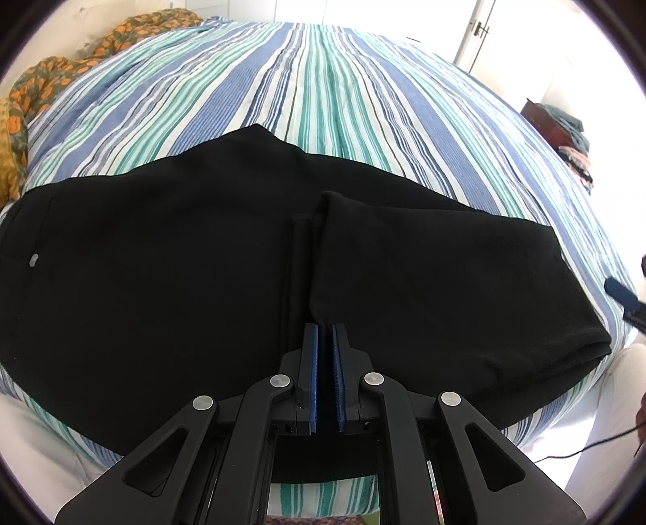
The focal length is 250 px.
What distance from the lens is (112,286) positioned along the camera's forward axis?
11.9cm

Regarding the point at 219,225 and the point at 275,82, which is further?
the point at 275,82

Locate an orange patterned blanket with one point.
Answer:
(53, 77)

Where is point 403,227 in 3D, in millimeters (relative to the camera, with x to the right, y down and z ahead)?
(56, -27, 159)

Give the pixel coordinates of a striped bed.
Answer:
[323,81]

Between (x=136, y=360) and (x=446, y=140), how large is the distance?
413mm

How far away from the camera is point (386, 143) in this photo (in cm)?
25.1

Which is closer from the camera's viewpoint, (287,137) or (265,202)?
(265,202)

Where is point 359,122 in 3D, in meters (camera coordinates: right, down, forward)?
(0.048, -0.178, 0.267)

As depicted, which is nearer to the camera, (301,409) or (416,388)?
(301,409)

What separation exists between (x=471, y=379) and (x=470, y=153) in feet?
1.031

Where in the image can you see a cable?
(585,448)

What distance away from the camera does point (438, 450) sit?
0.052 metres

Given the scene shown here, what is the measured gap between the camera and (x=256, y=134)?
0.609 feet

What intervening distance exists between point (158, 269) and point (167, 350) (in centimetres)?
5.1

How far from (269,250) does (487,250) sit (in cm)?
16.4

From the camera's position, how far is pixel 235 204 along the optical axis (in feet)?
0.526

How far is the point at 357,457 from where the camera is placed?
0.098 metres

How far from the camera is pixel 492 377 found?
0.120 meters

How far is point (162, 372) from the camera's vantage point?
10.5cm
